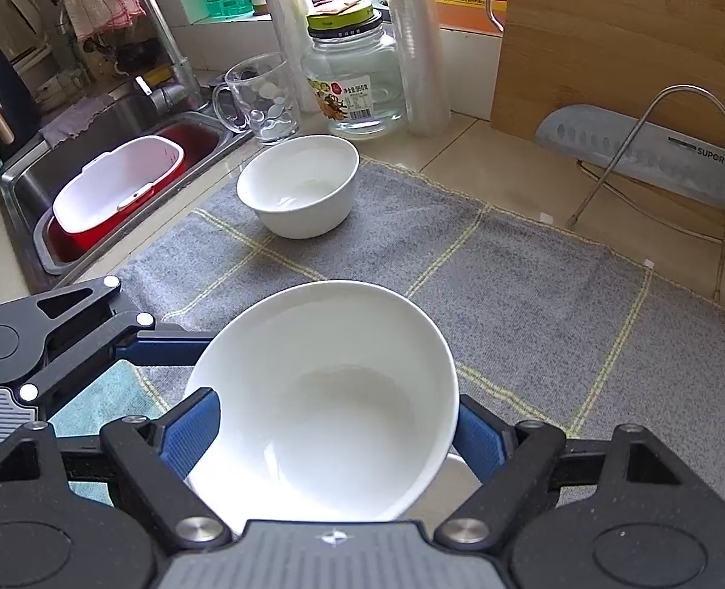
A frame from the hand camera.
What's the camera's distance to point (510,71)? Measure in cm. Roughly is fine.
34 cm.
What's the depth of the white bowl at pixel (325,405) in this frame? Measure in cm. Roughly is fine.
17 cm.
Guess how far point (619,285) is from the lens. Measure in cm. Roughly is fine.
31 cm.
